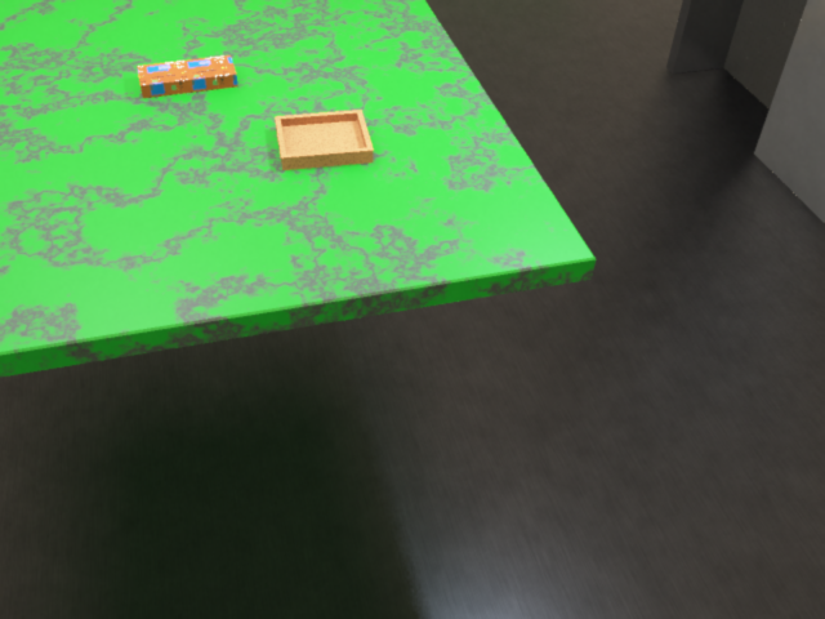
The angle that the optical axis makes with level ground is 43°.
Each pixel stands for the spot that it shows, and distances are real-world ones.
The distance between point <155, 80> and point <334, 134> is 244 mm.
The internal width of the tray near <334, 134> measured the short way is 76 mm.
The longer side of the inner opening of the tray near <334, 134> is 90 mm.
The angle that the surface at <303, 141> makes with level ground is 0°.
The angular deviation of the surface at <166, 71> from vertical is 90°.
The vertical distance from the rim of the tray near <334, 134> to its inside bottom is 11 mm.
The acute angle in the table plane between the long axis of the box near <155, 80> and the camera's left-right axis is 17°.
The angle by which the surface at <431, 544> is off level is 0°.
